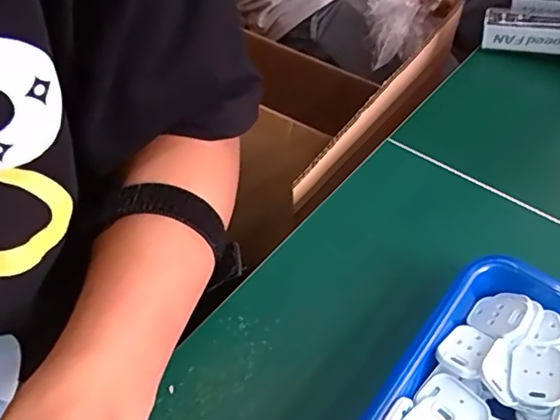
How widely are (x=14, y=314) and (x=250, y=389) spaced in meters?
0.136

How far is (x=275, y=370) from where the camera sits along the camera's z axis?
13.63 inches

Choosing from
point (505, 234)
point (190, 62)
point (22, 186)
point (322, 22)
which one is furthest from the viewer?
point (322, 22)

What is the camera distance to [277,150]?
0.527 m

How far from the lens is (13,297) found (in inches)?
10.92

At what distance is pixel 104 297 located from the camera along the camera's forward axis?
0.261 meters

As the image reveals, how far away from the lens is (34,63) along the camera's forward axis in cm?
23.0

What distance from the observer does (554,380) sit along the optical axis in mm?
288

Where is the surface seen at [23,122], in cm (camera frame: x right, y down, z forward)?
(-10.4, -3.6, 24.1)

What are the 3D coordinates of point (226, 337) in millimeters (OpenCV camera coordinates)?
(-34, 84, 364)

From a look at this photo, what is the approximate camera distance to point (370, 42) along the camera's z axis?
2.728 ft

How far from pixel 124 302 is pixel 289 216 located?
9.65 inches

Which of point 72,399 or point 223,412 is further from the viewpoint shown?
point 223,412

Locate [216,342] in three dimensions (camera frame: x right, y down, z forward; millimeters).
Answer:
(-40, 87, 363)

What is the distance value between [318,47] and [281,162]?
0.420 m

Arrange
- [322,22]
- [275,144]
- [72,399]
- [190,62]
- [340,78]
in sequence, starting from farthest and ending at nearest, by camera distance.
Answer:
1. [322,22]
2. [340,78]
3. [275,144]
4. [190,62]
5. [72,399]

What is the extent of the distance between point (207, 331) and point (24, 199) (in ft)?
0.495

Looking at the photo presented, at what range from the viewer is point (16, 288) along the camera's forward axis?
0.276 meters

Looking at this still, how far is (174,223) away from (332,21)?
0.664 meters

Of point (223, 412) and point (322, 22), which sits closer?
point (223, 412)

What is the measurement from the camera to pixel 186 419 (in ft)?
1.088

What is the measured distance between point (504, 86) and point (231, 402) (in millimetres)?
438

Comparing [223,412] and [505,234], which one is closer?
[223,412]
